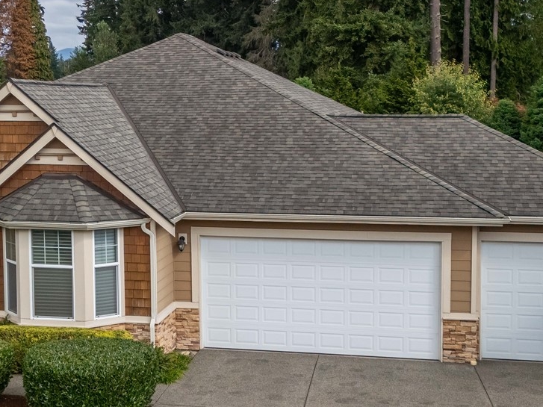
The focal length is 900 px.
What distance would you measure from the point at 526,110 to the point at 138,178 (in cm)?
2499

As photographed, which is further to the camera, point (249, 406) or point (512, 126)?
point (512, 126)

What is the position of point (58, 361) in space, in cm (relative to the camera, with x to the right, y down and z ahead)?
(-280, 208, 1150)

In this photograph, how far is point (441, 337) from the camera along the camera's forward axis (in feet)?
51.0

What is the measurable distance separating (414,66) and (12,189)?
2070 cm

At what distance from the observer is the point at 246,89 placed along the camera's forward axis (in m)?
19.5

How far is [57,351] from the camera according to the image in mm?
11814

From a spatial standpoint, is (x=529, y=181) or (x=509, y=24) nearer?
(x=529, y=181)

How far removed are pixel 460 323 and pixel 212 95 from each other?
747 cm

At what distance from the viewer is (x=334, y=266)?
1581cm

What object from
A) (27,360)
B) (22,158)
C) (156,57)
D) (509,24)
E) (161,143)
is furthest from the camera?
(509,24)

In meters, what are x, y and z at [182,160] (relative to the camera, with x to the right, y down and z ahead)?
(-1.72, -0.82, 17.27)

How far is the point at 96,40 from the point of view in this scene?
57.4 metres

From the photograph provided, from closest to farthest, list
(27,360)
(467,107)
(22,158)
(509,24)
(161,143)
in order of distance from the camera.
(27,360)
(22,158)
(161,143)
(467,107)
(509,24)

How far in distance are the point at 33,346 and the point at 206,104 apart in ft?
26.7

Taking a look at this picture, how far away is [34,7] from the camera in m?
63.9

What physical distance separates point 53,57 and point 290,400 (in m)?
57.9

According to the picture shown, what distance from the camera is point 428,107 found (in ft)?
95.2

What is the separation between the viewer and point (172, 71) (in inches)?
806

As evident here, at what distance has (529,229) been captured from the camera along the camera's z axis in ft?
50.7

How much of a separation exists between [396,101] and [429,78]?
131 cm

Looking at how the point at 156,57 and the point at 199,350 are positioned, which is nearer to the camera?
the point at 199,350

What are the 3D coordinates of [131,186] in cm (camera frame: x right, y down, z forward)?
(-233, -28, 1480)
